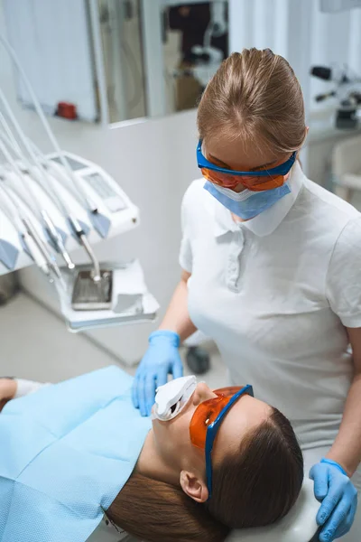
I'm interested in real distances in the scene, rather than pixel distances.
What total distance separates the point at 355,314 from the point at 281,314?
16 cm

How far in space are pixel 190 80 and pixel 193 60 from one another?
0.08 m

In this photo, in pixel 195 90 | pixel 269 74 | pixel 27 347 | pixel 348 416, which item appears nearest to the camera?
pixel 269 74

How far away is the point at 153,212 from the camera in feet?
7.71

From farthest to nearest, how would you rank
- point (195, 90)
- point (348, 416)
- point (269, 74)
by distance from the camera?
point (195, 90) → point (348, 416) → point (269, 74)

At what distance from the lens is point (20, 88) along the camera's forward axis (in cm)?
180

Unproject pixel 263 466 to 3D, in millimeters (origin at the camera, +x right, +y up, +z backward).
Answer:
(155, -362, -1047)

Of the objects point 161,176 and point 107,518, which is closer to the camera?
point 107,518

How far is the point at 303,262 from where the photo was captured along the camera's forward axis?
1170 mm

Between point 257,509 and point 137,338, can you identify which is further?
point 137,338

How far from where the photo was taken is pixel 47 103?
6.35 ft

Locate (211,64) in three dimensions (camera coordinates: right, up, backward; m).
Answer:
(0.12, 0.80, -2.20)

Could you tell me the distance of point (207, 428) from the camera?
1110 mm

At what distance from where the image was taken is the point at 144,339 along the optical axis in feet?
8.21

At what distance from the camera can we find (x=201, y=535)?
108cm

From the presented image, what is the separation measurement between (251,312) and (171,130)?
4.00 ft

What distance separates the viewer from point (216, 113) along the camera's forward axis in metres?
1.03

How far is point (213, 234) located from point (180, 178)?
1.10 m

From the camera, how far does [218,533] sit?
1.10 meters

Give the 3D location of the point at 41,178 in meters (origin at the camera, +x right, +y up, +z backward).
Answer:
(-0.34, 0.23, -1.40)

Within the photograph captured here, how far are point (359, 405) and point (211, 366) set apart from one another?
1375 millimetres

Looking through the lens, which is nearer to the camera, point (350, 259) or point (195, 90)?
point (350, 259)

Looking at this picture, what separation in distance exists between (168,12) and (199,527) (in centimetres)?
174
